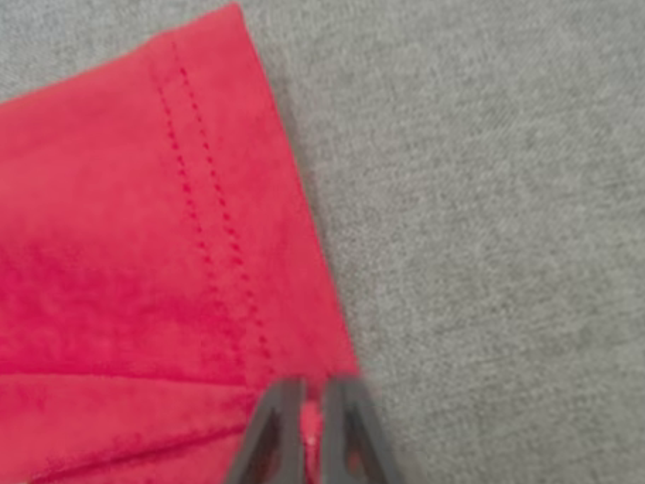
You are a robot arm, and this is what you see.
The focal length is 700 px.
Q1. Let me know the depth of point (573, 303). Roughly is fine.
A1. Roughly 10 cm

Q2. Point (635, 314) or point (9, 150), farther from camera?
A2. Point (9, 150)

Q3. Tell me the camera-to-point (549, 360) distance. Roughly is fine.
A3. Roughly 10 cm

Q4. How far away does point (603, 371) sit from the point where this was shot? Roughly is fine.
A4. Roughly 10 cm

